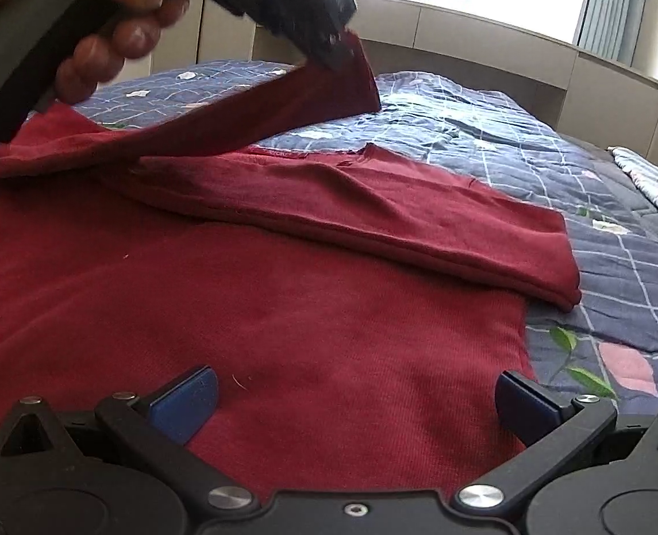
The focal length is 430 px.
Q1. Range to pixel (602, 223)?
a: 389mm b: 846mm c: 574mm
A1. a: 389mm

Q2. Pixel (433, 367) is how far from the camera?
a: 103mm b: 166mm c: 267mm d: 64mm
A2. b: 166mm

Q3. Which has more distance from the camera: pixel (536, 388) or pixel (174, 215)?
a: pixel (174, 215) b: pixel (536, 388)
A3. a: pixel (174, 215)

